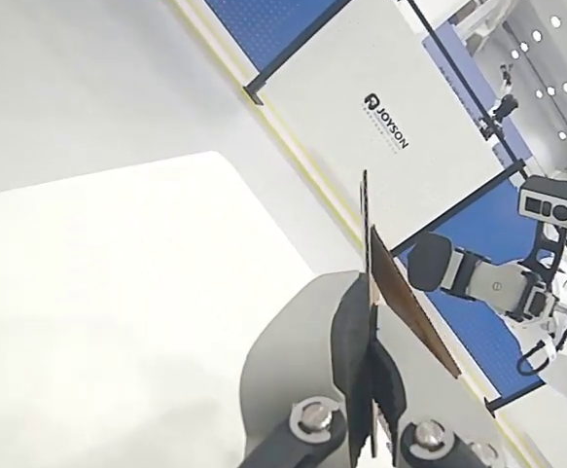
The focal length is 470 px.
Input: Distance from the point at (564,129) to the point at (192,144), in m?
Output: 7.085 m
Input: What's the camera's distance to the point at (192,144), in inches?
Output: 88.9 in
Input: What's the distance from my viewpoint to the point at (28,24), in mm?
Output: 1841 mm
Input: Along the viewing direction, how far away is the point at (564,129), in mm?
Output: 7177 mm
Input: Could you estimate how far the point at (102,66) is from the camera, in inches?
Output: 81.4 in
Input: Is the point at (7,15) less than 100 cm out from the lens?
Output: No
